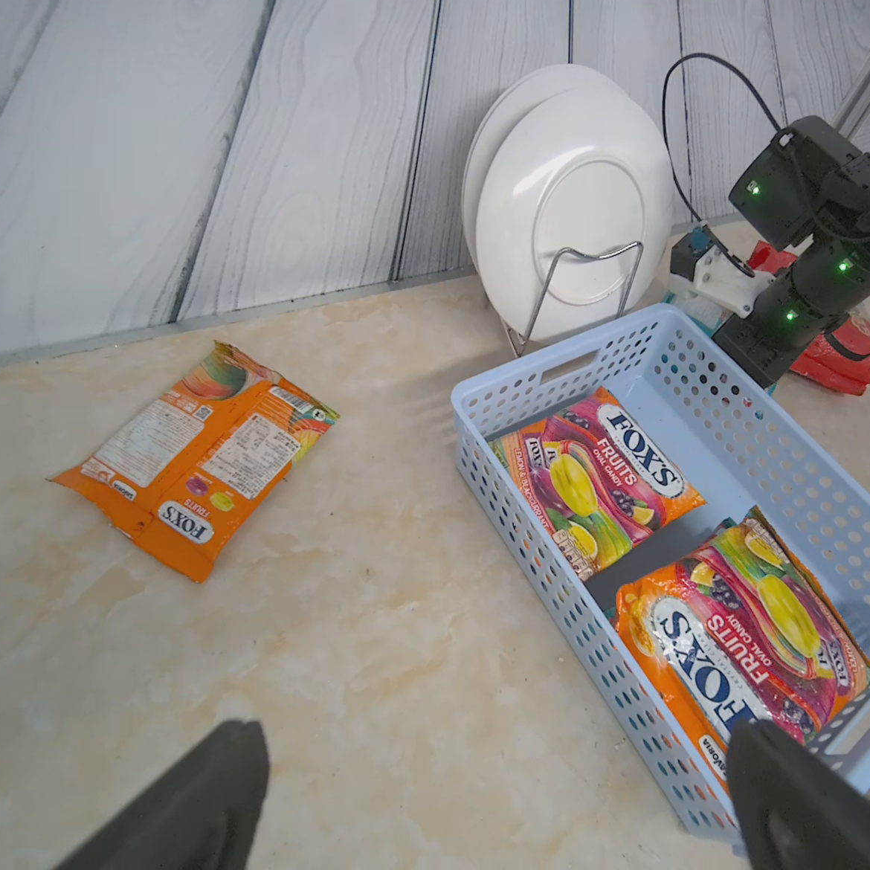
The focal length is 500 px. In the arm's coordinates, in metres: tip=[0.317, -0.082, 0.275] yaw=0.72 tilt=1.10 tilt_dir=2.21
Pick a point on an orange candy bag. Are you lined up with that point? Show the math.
Orange candy bag: at (184, 471)
Going straight down, the gripper lands at: (420, 801)
Gap right in the image ≈ -0.191 m
Gap up in the image ≈ 0.192 m
Image right, in the arm's axes = (cos(yaw), sin(yaw)) = (cos(0.72), sin(0.72)) = (0.752, 0.659)
Image up, in the arm's axes = (-sin(yaw), cos(yaw)) = (-0.659, 0.752)
Move = gap right × image right + gap up × image up = -0.191 × (0.752, 0.659) + 0.192 × (-0.659, 0.752) = (-0.270, 0.019) m
Target = tip + move = (0.317, -0.082) + (-0.270, 0.019) = (0.047, -0.063) m
Length of the move = √((-0.270)² + 0.019²) = 0.271 m
Lined up (within 0.02 m)? 0.271 ≥ 0.02, so no
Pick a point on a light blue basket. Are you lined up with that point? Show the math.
Light blue basket: at (740, 447)
Going straight down, the gripper lands at: (420, 801)
Gap right in the image ≈ 0.277 m
Gap up in the image ≈ 0.256 m
Image right, in the arm's axes = (cos(yaw), sin(yaw)) = (cos(0.72), sin(0.72)) = (0.752, 0.659)
Image up, in the arm's axes = (-sin(yaw), cos(yaw)) = (-0.659, 0.752)
Move = gap right × image right + gap up × image up = 0.277 × (0.752, 0.659) + 0.256 × (-0.659, 0.752) = (0.040, 0.375) m
Target = tip + move = (0.317, -0.082) + (0.040, 0.375) = (0.357, 0.293) m
Length of the move = √(0.040² + 0.375²) = 0.377 m
Lined up (within 0.02 m)? 0.377 ≥ 0.02, so no
